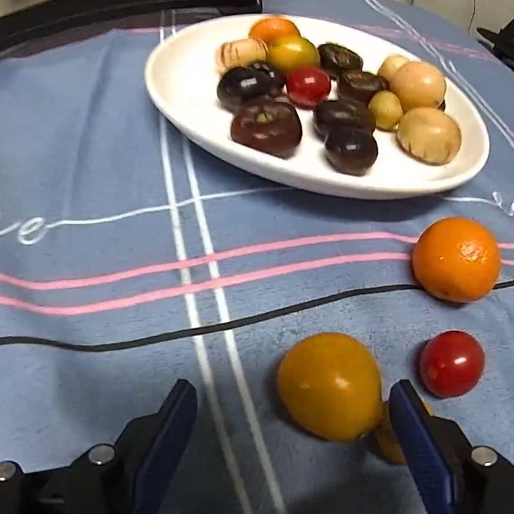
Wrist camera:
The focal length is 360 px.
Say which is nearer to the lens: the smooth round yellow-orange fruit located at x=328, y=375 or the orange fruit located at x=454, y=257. The smooth round yellow-orange fruit.
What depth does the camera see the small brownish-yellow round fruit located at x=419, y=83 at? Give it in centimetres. 21.3 cm.
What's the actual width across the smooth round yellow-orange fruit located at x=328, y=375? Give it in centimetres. 3.7 cm.
